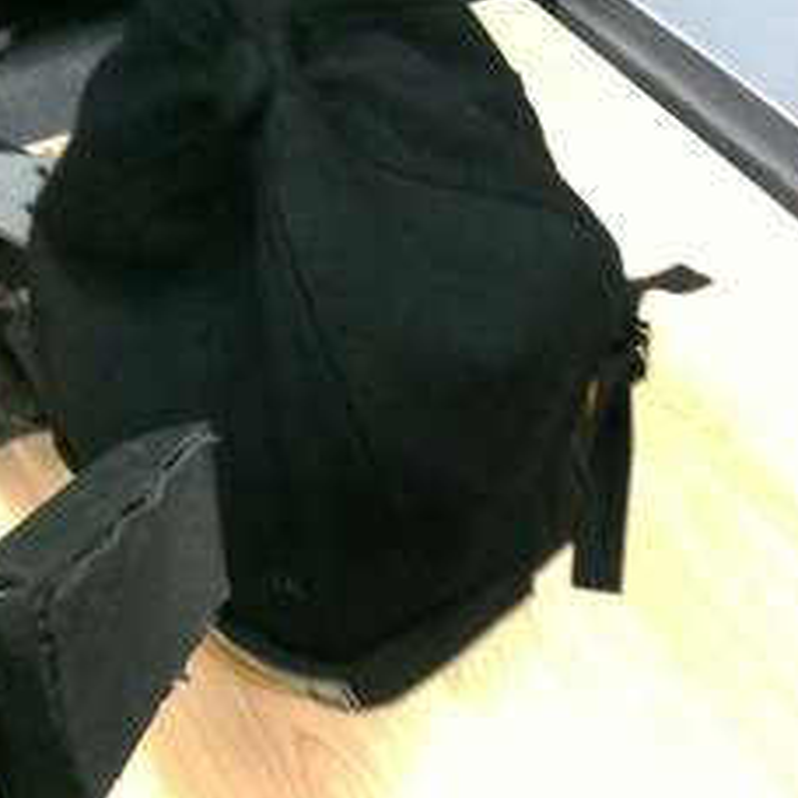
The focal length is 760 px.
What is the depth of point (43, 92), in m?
1.391
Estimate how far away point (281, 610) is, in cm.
17.1
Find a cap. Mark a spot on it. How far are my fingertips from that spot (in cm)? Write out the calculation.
Where the fingertips would meet: at (531, 453), depth ≈ 11.2 cm
Cap: at (362, 306), depth ≈ 14.6 cm
Forward = object depth - fingertip depth = 14.6 - 11.2 = 3.4 cm
Right of the fingertips ≈ -3.0 cm
Down from the fingertips ≈ -2.6 cm
Straight-line distance = √(forward² + right² + down²) = √(3.4² + (-3.0)² + (-2.6)²) = 5.2 cm
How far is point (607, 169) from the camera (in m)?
0.554
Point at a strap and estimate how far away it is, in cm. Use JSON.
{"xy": [600, 477], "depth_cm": 24.2}
